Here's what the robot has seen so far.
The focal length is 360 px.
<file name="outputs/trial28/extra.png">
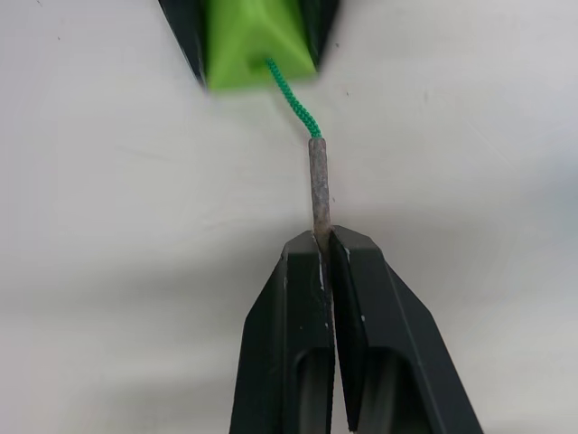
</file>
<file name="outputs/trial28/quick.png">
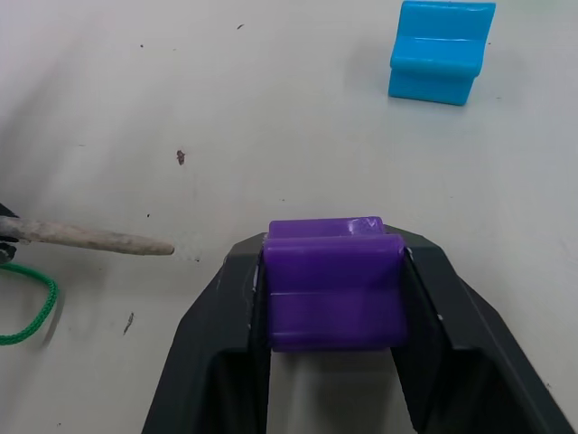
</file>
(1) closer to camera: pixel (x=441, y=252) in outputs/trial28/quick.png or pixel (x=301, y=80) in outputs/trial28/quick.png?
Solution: Pixel (x=441, y=252) in outputs/trial28/quick.png sits closer.
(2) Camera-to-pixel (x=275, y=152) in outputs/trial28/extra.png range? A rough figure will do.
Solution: The depth is 0.10 metres.
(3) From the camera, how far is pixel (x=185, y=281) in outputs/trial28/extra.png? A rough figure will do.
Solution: Approximately 0.10 metres.
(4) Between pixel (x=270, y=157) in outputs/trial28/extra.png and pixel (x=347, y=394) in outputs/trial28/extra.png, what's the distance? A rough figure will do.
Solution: Close to 0.07 metres.
